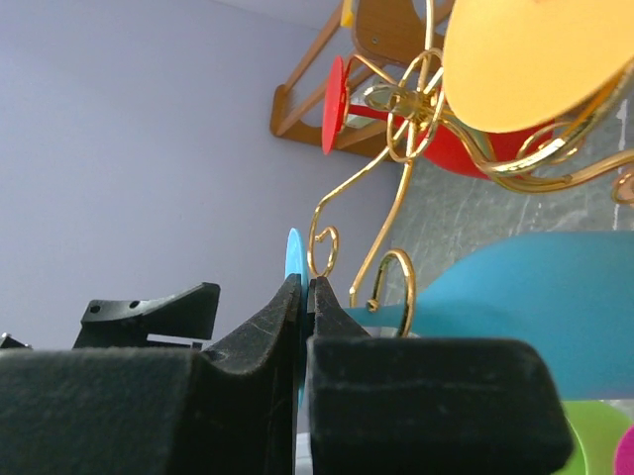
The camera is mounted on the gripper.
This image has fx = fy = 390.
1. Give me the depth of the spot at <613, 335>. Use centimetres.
The spot at <613, 335> sits about 14.6 centimetres away.
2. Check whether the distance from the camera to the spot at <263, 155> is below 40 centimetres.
no
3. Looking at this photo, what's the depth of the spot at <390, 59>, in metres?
Approximately 0.355 metres.
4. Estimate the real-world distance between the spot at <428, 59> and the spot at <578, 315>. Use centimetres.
roughly 13.1 centimetres
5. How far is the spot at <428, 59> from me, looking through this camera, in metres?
It's 0.188 metres away.
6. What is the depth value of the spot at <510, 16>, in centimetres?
About 10.3 centimetres.
